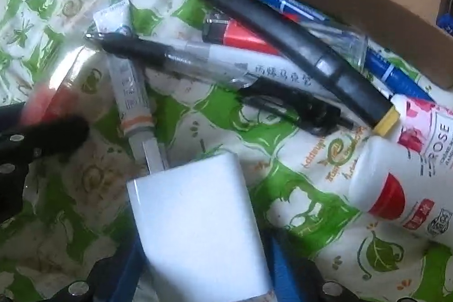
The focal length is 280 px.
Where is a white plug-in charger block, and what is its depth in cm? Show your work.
Position in the image: (194, 217)
Edges: (144, 251), (255, 220)
Size in the image = √((255 − 144)² + (251 − 220)²) = 115 px
Physical size ≈ 4.2 cm
Distance from the camera = focal length × physical size ÷ size in the image = 280 × 4.2 ÷ 115 = 10.2 cm
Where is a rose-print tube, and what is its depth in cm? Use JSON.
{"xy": [432, 130], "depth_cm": 8.2}
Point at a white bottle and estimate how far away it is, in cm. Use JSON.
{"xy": [397, 186], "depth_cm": 7.7}
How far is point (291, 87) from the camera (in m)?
0.112
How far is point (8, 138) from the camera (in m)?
0.105
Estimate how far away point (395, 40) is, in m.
0.094
